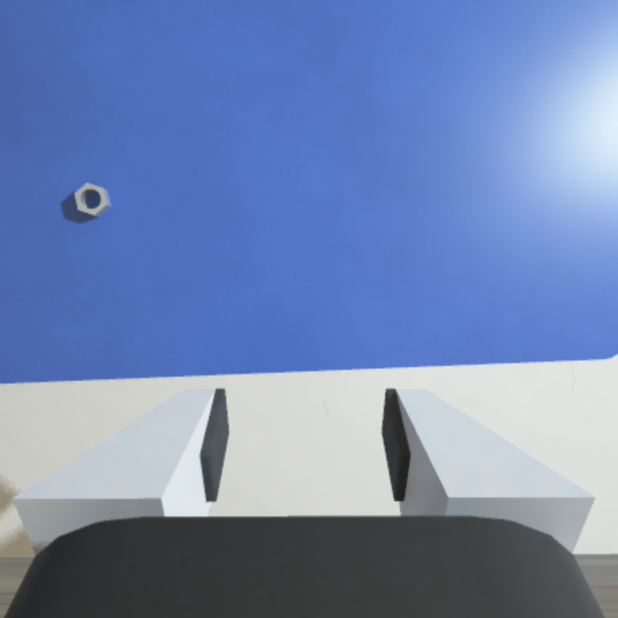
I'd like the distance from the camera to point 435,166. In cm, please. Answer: 18.9cm
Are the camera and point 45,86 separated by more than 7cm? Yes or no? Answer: Yes
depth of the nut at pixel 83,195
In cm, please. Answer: 17.3cm
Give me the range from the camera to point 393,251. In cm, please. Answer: 18.8cm
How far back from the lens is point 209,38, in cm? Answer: 17.9cm
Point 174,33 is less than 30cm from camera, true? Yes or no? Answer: Yes
